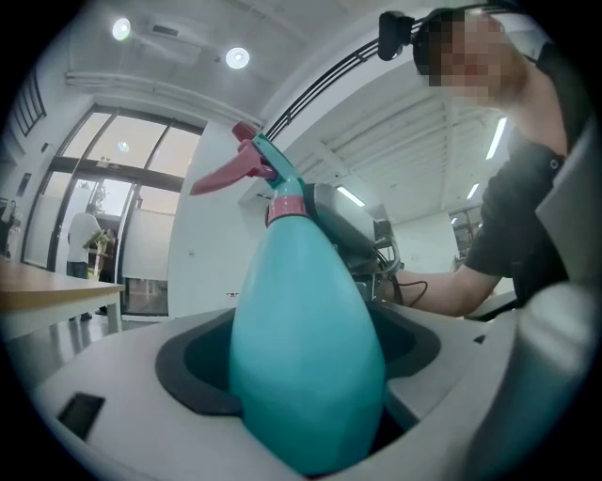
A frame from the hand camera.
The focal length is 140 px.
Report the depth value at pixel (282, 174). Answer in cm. 11.7 cm
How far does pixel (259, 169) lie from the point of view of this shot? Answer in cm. 11.4 cm
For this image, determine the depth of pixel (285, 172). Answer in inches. 4.7 in
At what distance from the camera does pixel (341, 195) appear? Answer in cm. 11.0 cm
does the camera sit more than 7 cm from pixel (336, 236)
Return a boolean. True
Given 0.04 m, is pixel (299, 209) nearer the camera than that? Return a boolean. False
